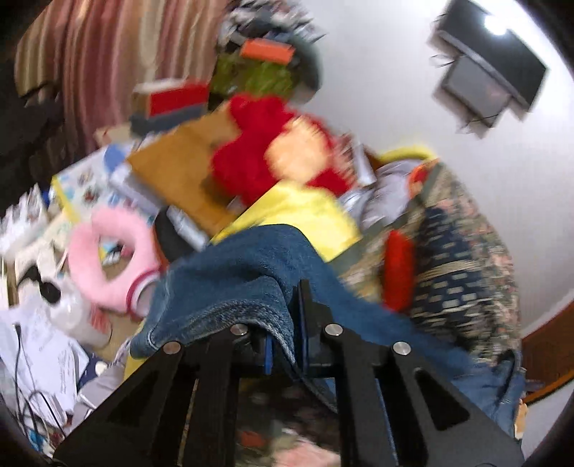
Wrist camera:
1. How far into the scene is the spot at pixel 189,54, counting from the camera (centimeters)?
Roughly 93 cm from the viewpoint.
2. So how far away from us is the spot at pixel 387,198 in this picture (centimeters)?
It's roughly 47 cm from the lens.
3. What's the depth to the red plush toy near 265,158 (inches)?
The depth is 13 in.
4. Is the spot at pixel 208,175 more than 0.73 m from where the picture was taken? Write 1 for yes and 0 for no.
0
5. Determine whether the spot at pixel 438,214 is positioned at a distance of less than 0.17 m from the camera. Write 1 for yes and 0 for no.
0
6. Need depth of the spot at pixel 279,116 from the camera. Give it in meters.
The spot at pixel 279,116 sits about 0.37 m away.
